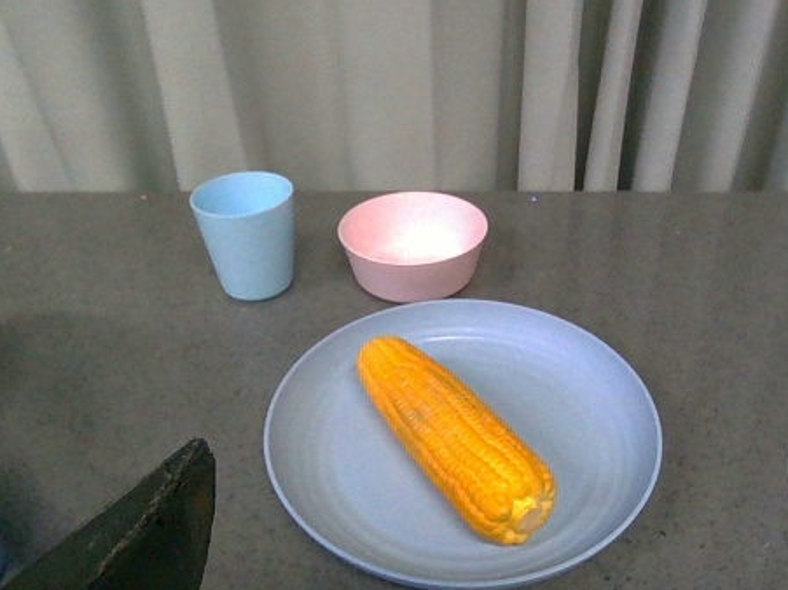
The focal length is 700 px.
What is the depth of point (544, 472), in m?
0.35
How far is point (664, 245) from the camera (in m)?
0.64
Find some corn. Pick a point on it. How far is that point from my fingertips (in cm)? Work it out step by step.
Where the fingertips would meet: pixel (497, 455), depth ≈ 10.0 cm
Corn: pixel (455, 435), depth ≈ 36.5 cm
Ahead = object depth - fingertip depth = 36.5 - 10.0 = 26.5 cm
Right of the fingertips ≈ -0.1 cm
Down from the fingertips ≈ 4.9 cm
Straight-line distance = √(ahead² + right² + down²) = √(26.5² + (-0.1)² + 4.9²) = 26.9 cm
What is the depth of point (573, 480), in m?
0.39
